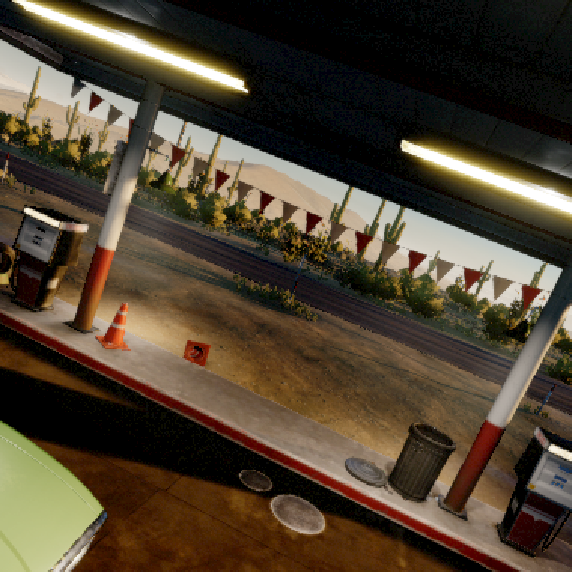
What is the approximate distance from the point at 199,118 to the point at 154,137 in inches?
39.2

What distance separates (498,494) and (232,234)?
29.5 metres

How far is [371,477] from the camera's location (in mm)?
6312

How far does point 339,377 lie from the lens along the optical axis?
10893mm

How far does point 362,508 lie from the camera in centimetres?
597

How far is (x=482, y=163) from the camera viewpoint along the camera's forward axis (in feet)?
14.8

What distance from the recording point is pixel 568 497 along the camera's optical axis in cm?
573

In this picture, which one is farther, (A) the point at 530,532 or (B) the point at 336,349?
(B) the point at 336,349

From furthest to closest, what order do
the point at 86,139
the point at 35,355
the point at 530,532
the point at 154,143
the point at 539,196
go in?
the point at 86,139, the point at 154,143, the point at 35,355, the point at 530,532, the point at 539,196

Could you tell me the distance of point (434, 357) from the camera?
1647cm

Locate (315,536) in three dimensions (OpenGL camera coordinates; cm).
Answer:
(33, -277, -504)

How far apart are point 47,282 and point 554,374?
24.8 metres

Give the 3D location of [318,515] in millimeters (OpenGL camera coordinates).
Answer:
(388, -2736, -5456)

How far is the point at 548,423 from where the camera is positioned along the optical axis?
13.4 meters

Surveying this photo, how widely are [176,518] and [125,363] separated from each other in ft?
10.2

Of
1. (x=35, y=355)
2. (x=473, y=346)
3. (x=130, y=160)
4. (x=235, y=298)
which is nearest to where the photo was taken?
(x=35, y=355)

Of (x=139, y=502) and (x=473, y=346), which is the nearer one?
(x=139, y=502)

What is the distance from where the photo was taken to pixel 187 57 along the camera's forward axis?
5.35m

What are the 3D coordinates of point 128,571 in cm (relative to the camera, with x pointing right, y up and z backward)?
(-127, -232, -374)

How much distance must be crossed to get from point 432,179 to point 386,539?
4508 millimetres

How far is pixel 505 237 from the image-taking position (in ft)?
27.1

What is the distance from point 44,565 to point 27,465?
76cm

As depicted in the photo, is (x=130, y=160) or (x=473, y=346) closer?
(x=130, y=160)
